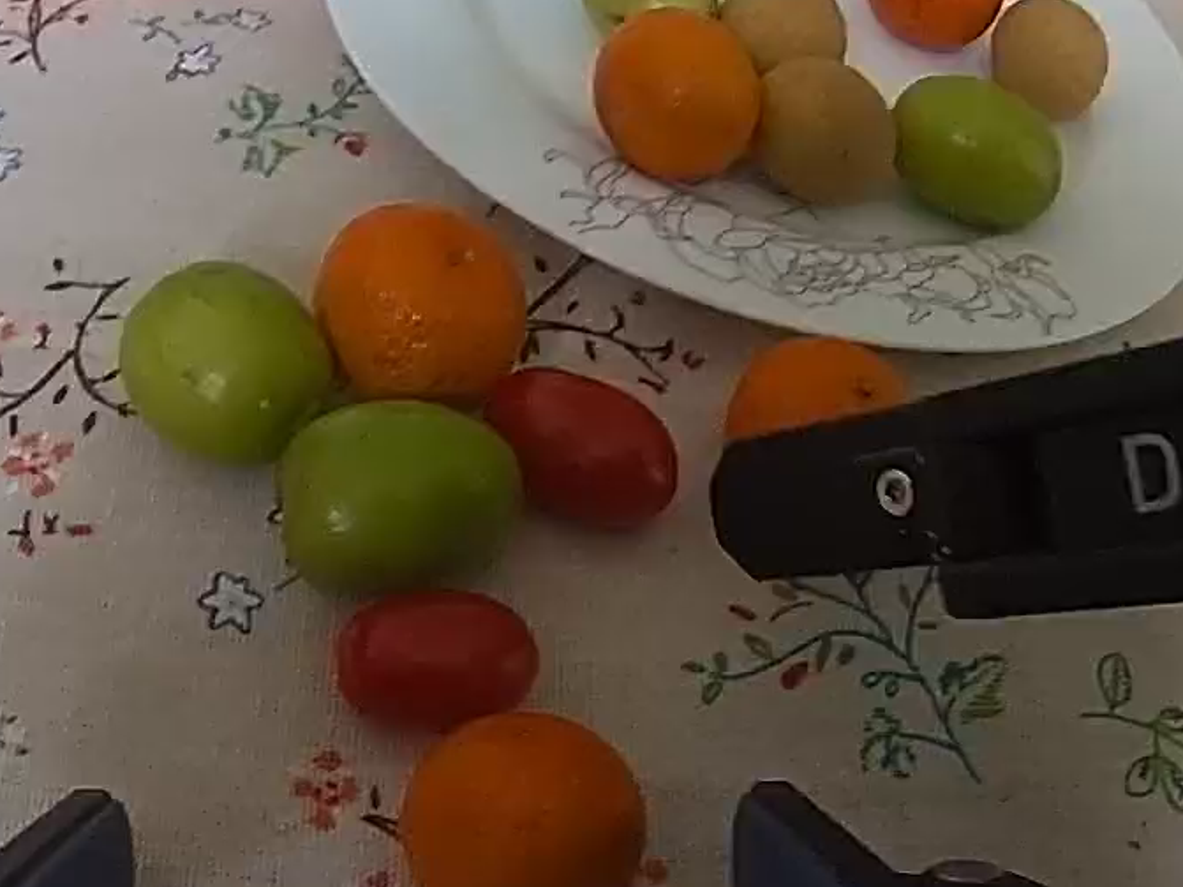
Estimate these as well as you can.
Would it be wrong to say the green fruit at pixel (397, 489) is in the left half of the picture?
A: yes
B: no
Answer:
B
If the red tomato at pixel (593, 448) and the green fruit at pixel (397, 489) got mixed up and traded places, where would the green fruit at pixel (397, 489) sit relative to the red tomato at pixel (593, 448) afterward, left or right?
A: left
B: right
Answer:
B
